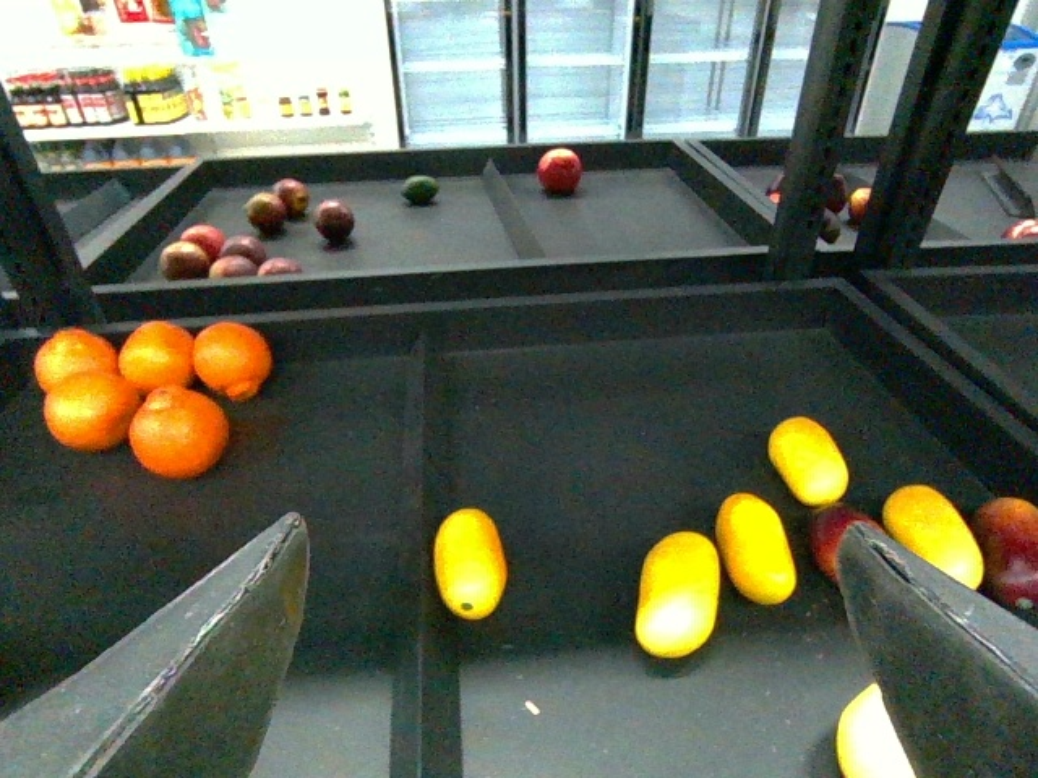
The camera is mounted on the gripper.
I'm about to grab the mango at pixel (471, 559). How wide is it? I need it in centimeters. Close to 6.4 cm.
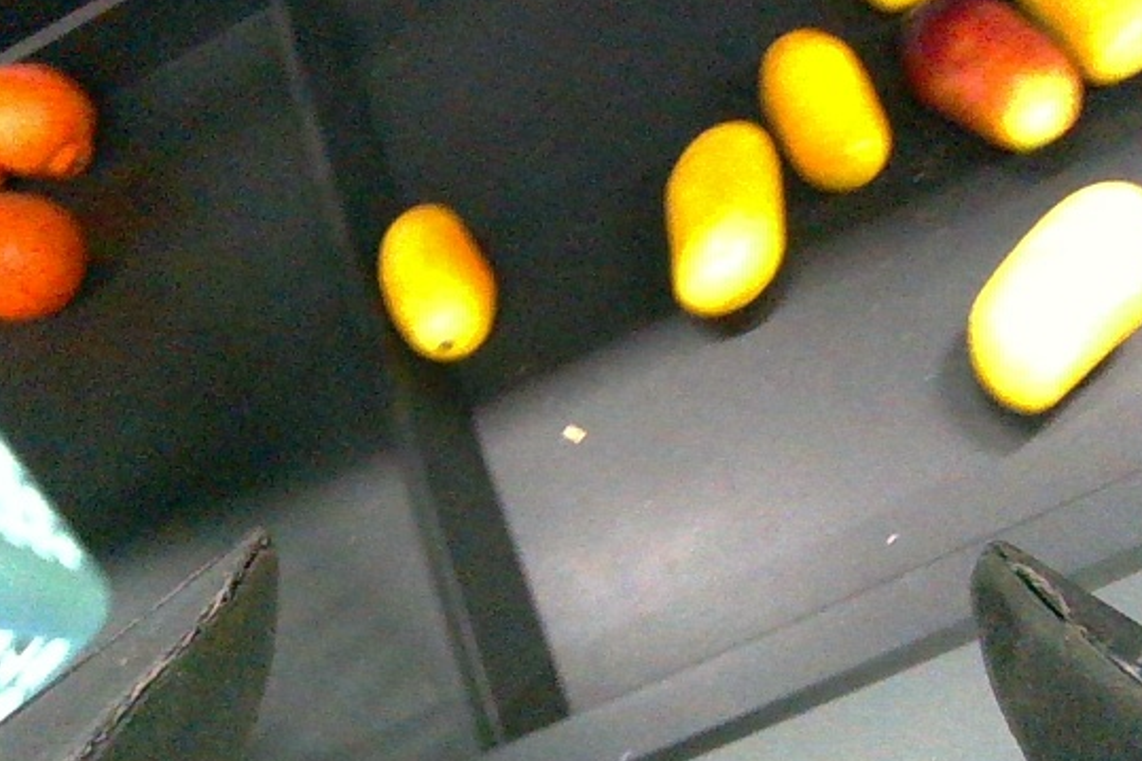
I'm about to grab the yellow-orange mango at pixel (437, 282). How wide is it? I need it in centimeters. Close to 7.1 cm.
